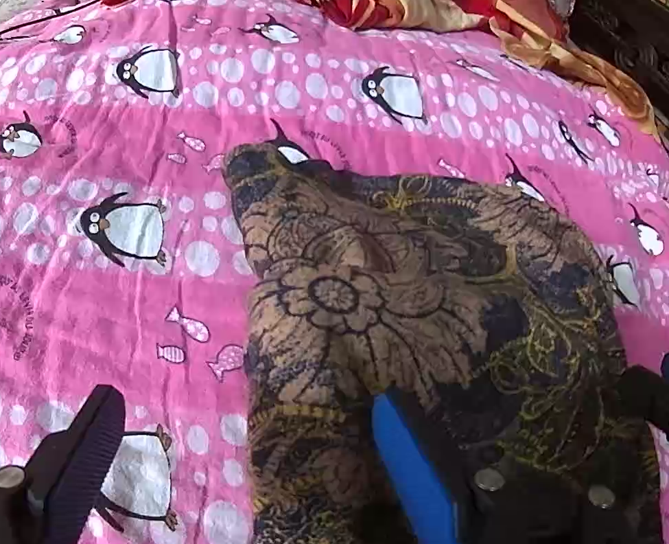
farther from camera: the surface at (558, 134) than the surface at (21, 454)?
Yes.
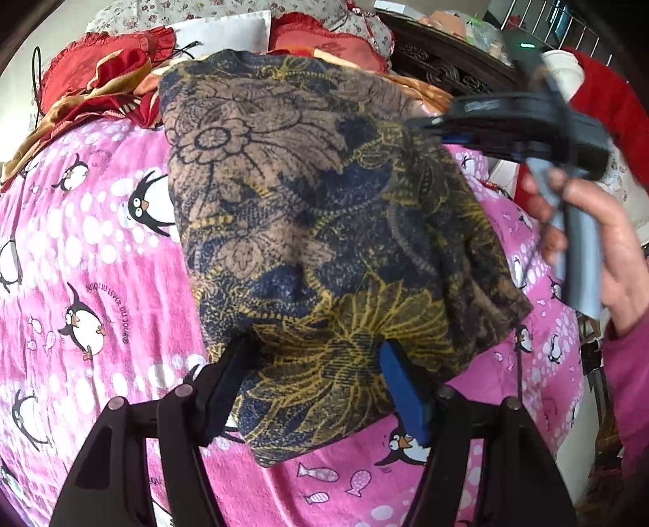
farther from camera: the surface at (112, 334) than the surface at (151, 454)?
Yes.
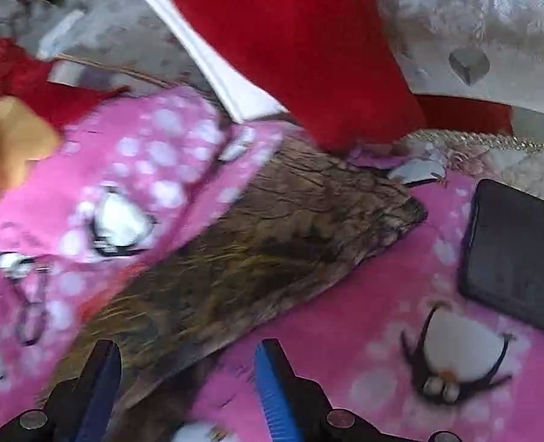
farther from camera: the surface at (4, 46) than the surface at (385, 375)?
Yes.
